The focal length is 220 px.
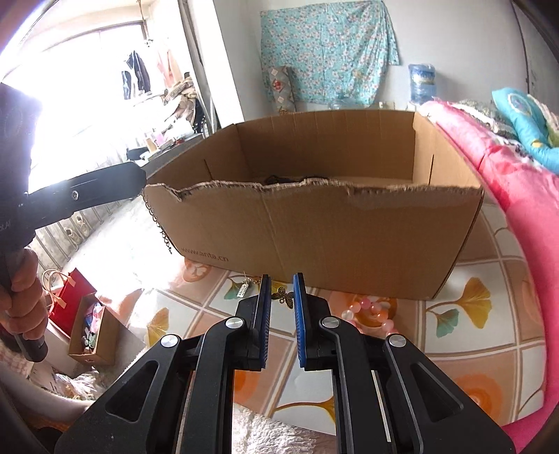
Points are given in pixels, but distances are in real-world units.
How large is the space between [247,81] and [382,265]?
209.5cm

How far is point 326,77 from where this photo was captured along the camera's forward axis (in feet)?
5.50

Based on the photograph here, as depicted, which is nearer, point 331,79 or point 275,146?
point 275,146

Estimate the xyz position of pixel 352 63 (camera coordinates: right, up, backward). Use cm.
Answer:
(63.5, 157.6, -149.1)

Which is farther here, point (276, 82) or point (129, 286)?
point (276, 82)

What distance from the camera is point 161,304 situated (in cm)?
20.8

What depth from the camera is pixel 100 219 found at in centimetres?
168.1

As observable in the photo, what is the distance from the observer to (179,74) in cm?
175.1

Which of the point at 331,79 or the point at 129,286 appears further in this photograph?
the point at 331,79

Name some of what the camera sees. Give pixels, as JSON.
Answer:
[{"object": "butterfly charm", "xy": [285, 296]}, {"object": "thin chain", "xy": [153, 216]}]

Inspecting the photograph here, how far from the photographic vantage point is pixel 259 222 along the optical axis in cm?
14.8

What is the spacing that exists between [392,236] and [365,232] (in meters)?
0.02

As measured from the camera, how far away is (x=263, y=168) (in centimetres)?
36.9

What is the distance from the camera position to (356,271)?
0.496 ft

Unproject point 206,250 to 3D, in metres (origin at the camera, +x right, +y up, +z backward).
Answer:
(-0.082, -0.020, -0.211)

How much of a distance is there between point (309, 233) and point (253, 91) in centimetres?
209.8

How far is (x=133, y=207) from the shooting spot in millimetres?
1725
